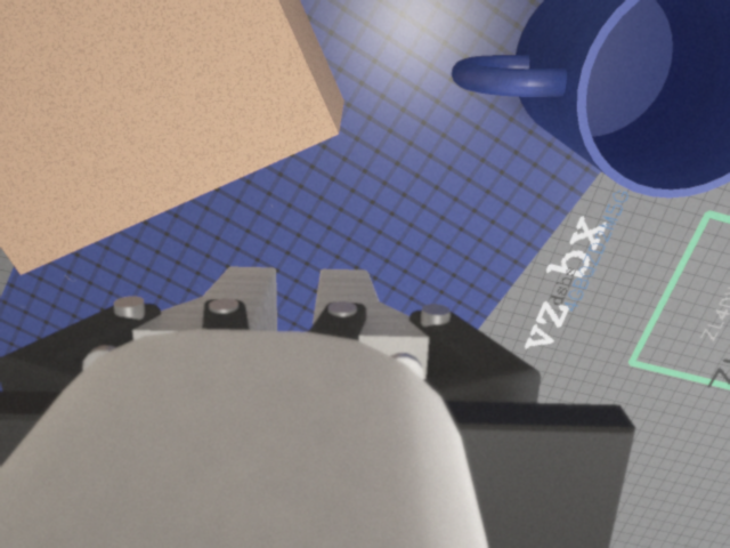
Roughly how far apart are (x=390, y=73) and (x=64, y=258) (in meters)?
0.200

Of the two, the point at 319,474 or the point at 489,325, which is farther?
the point at 489,325

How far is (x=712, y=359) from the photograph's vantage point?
0.369 metres

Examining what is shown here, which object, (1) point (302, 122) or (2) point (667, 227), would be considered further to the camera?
(2) point (667, 227)

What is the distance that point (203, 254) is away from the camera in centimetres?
34.0

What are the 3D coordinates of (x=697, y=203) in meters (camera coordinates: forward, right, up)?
(0.330, 0.175, 0.037)

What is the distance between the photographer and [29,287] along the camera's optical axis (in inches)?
13.69

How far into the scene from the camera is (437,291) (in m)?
0.350

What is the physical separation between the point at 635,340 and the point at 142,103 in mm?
292

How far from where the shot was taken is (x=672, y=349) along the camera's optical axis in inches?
14.42

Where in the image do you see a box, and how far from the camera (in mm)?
(145, 110), 229 mm

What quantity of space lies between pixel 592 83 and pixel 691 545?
0.324 metres

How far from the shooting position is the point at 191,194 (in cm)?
24.2

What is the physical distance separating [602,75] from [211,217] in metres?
0.207

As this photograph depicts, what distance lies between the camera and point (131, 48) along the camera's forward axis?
8.68 inches

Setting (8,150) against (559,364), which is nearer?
(8,150)

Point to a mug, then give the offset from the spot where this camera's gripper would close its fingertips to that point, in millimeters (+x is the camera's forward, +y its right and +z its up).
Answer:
(631,87), offset (173, 142, 97)

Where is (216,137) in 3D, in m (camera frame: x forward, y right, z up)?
(0.233, -0.055, 0.051)

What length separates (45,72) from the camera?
22.4cm
